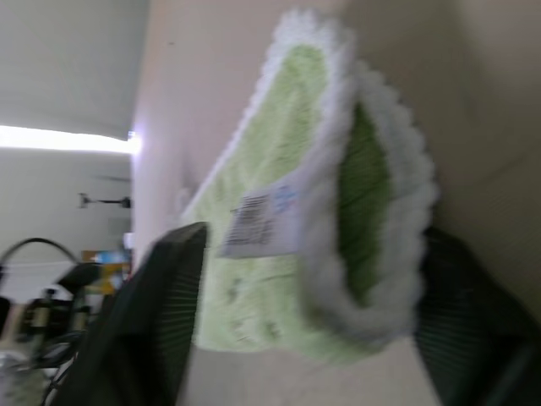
* **the white printed label seen at column 261, row 222 distance from pixel column 428, row 216:** 4.6 cm.
* **the white printed label seen at column 261, row 222 depth estimate:** 10.2 cm.
* **viewer distance to pixel column 425, row 271:** 7.2 cm.
* **more remote of pixel column 421, row 304 and pixel column 244, row 138:** Pixel column 244, row 138.
* **far object pixel column 334, row 372 vs pixel column 227, row 155:** Pixel column 227, row 155.
* **measured depth of pixel column 428, row 216:** 7.8 cm.
* **pixel column 428, row 304 depth estimate:** 7.3 cm.
